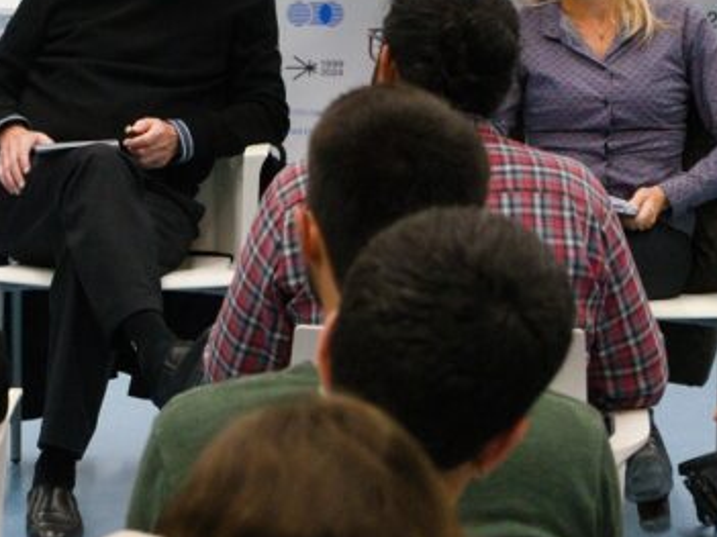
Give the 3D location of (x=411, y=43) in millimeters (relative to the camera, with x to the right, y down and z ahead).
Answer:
(78, -331, 3502)

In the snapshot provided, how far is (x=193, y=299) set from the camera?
4658mm

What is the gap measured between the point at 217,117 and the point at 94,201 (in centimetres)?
42

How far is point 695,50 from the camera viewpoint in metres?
4.71

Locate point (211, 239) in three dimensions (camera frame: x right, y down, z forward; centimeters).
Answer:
(-30, -6, 482)

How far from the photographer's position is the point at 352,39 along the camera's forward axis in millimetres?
7123

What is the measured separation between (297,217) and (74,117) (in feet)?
6.16

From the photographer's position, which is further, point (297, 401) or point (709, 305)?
point (709, 305)

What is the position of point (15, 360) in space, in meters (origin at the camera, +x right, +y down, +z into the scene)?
(-0.67, 0.18, 4.62)

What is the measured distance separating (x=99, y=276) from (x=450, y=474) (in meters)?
2.45

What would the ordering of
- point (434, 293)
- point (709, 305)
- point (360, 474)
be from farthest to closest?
1. point (709, 305)
2. point (434, 293)
3. point (360, 474)

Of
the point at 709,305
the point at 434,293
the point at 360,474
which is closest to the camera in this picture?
the point at 360,474

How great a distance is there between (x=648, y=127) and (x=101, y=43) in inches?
44.1

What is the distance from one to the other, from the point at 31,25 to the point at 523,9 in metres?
1.02

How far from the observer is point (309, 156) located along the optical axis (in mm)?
2603

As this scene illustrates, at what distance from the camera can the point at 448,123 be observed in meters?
2.57

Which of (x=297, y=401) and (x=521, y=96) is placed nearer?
(x=297, y=401)

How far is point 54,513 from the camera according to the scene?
428cm

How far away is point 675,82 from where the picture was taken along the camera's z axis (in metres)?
4.67

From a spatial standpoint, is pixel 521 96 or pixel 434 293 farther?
pixel 521 96

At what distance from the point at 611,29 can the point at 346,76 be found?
8.09ft

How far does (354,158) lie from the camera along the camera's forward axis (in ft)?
8.34

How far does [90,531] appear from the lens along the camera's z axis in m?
4.37
